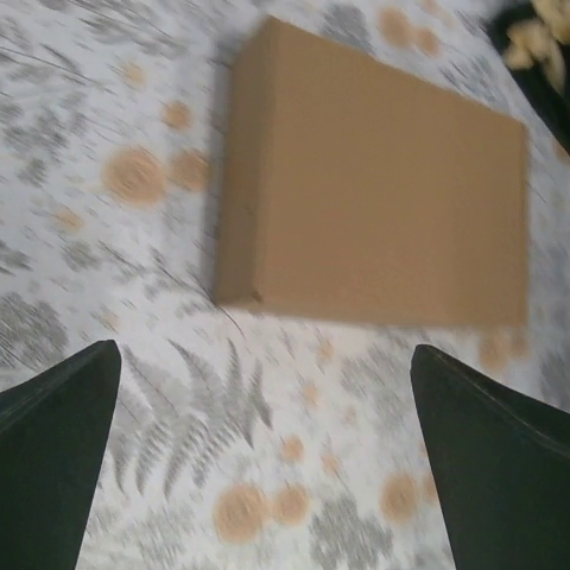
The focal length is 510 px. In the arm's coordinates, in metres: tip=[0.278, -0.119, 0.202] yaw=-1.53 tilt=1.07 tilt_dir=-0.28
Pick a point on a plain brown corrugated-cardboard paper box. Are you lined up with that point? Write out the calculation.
Plain brown corrugated-cardboard paper box: at (372, 234)
Spot straight below the gripper: (114, 351)
Gap right in the picture ≈ 0.153 m
Gap up in the picture ≈ 0.079 m
Picture right, in the arm's axes = (cos(yaw), sin(yaw)) = (cos(-1.53), sin(-1.53)) = (0.041, -0.999)
Picture up, in the arm's axes = (-sin(yaw), cos(yaw)) = (0.999, 0.041)
Move = gap right × picture right + gap up × picture up = 0.153 × (0.041, -0.999) + 0.079 × (0.999, 0.041) = (0.085, -0.150) m
New position = tip + move = (0.278, -0.119) + (0.085, -0.150) = (0.363, -0.269) m
Distance to move = √(0.085² + (-0.150)²) = 0.172 m
Lined up (within 0.02 m)? 0.172 ≥ 0.02, so no
